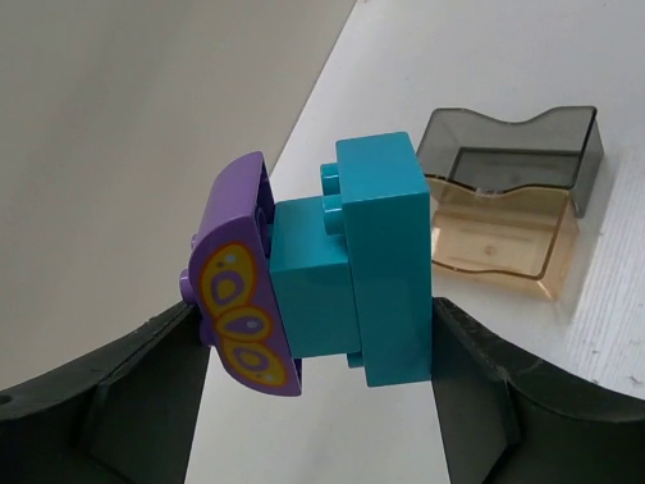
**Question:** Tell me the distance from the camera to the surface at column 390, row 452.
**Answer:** Around 45.4 cm.

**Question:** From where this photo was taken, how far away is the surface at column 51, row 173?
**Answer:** Around 53.2 cm.

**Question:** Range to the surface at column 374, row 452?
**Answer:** Around 46.3 cm.

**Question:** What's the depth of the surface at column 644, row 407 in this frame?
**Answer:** Around 6.8 cm.

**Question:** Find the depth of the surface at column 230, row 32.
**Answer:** Around 65.3 cm.

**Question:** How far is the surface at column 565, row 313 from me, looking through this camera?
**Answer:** Around 41.7 cm.

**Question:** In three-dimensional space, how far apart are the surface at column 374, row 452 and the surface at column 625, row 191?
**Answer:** Around 32.7 cm.

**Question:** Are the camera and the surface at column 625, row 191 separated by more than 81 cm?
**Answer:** No.

